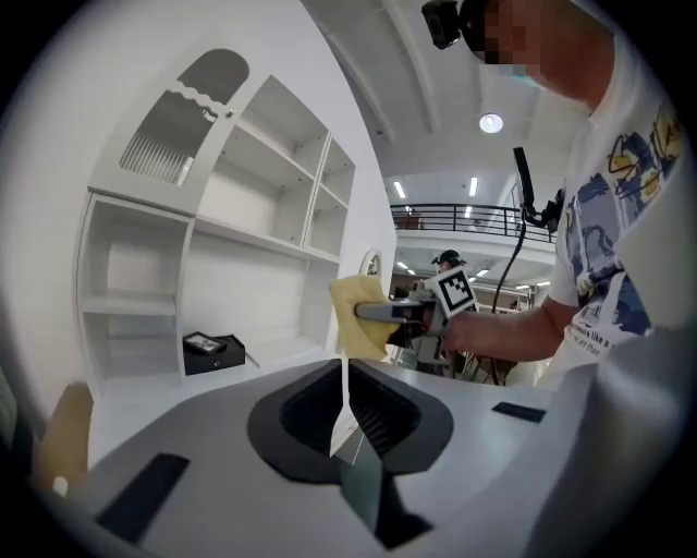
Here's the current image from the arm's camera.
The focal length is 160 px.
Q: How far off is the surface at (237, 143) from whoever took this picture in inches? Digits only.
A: 16.5
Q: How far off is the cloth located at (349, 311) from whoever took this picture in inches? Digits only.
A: 10.4
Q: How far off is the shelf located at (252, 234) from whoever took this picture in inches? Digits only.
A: 19.3
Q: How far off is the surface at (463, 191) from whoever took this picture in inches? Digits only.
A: 159.7
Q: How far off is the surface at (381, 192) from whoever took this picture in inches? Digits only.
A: 77.8
